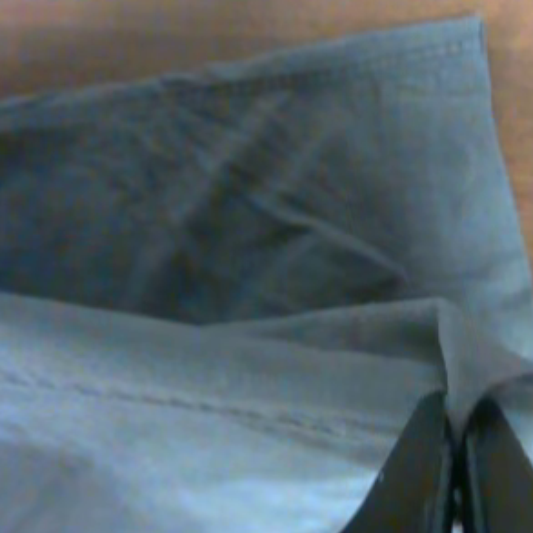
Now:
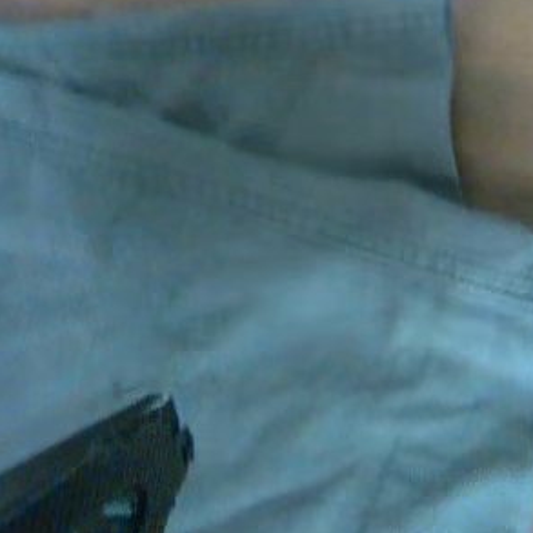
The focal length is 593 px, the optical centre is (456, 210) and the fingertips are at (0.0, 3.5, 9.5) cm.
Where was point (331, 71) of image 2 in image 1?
[394, 93]
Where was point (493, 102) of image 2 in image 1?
[527, 75]
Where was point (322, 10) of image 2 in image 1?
[381, 45]
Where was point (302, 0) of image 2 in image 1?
[363, 39]
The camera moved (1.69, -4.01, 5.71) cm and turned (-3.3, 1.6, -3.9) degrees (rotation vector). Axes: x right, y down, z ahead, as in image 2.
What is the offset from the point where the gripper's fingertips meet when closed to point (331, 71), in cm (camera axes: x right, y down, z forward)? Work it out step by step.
Match in image 1: (394, 93)
Lens distortion: small
Corrected for the turn = (394, 93) rotated by (3.3, -1.6, 3.9) degrees = (386, 52)
Parallax in x = 386 - 331 = 55 px
Pixels from centre = 386 - 456 = -70 px
Depth = (focal length * move right - pixels from centre * move ahead) / parallax = (593 * 1.69 - (-70) * 5.71) / 55 = (1002.17 - (-399.7)) / 55 = 1401.87 / 55 = 25.5 cm
Right of the camera = (x - centre x) * depth / focal length = (331 - 456) * 25.5 / 593 = -5.4 cm
Down from the camera = (y - centre y) * depth / focal length = (71 - 210) * 25.5 / 593 = -6.0 cm
Offset = (right, down, depth) - fingertips = (-5.4, -6.0, 25.5) - (0.0, 3.5, 9.5) = (-5.4, -9.5, 16.0) cm
Would the fingertips close on that exact spot? no
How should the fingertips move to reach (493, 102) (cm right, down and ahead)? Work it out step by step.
Match in image 1: (527, 75)
Lens distortion: small
Corrected for the turn = (527, 75) rotated by (3.3, -1.6, 3.9) degrees = (521, 44)
Parallax in y = 44 - 102 = -58 px
Pixels from centre = 44 - 210 = -166 px
Depth = (focal length * move down - pixels from centre * move ahead) / parallax = (593 * (-4.01) - (-166) * 5.71) / (-58) = (-2377.93 - (-947.86)) / (-58) = -1430.07 / (-58) = 24.7 cm
Right of the camera = (x - centre x) * depth / focal length = (493 - 456) * 24.7 / 593 = 1.5 cm
Down from the camera = (y - centre y) * depth / focal length = (102 - 210) * 24.7 / 593 = -4.5 cm
Offset = (right, down, depth) - fingertips = (1.5, -4.5, 24.7) - (0.0, 3.5, 9.5) = (1.5, -8.0, 15.2) cm
Would the fingertips close on that exact spot? no
